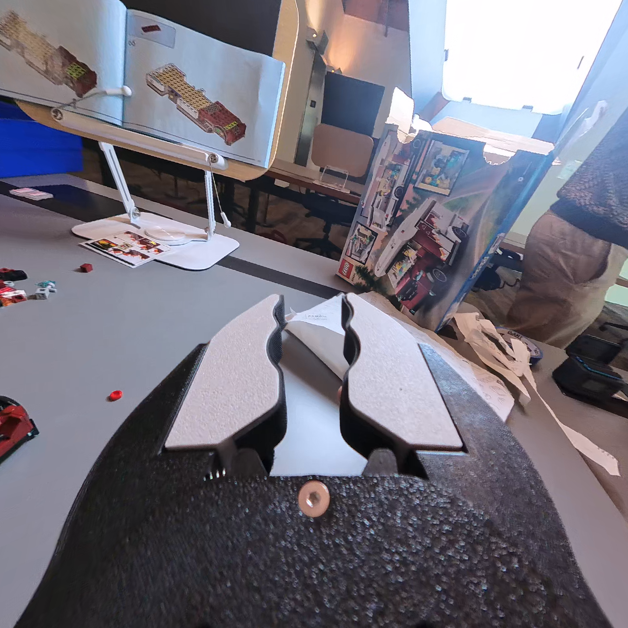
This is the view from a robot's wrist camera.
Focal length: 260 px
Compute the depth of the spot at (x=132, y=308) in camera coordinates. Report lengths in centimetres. 30.8 cm.
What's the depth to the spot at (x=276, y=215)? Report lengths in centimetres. 355.6 cm.
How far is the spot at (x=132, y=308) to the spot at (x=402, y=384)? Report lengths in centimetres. 33.2 cm.
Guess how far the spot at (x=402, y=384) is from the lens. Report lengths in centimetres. 7.8 cm.
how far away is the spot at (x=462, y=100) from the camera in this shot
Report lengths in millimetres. 487 mm.
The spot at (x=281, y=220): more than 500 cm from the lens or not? No.
